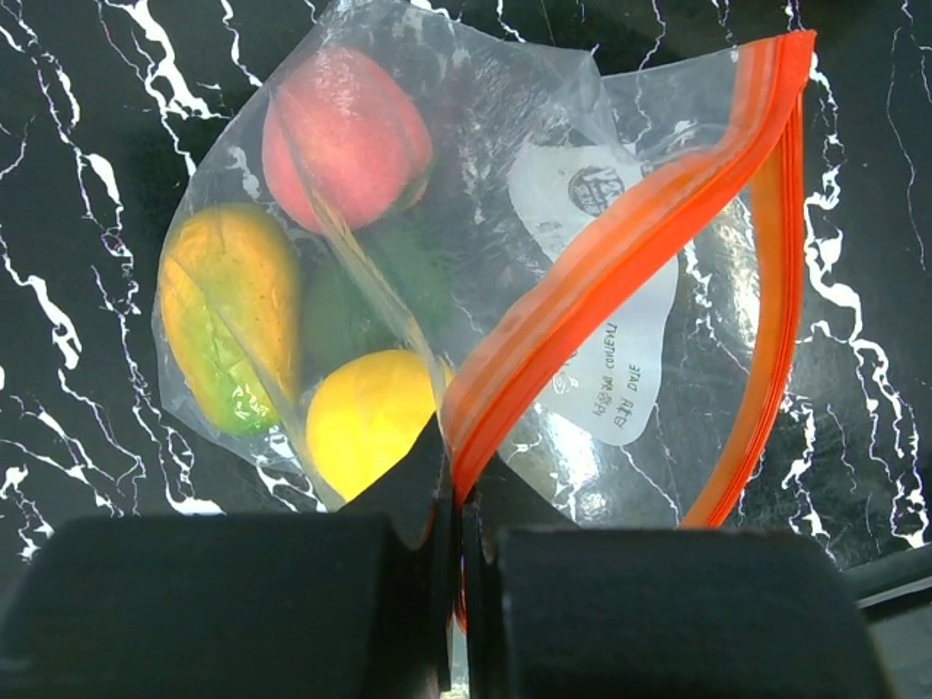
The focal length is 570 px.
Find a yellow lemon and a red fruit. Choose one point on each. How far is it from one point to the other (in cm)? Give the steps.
Yellow lemon: pixel (370, 443), depth ~ 23.3 cm
Red fruit: pixel (344, 127), depth ~ 28.6 cm
Difference across the image ~ 15.3 cm
Depth difference = 28.6 - 23.3 = 5.3 cm
Total distance = sqrt(difference across the image**2 + depth difference**2) = sqrt(15.3**2 + 5.3**2) = 16.2 cm
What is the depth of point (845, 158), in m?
0.311
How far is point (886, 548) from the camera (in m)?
0.354
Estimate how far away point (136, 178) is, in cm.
29.4
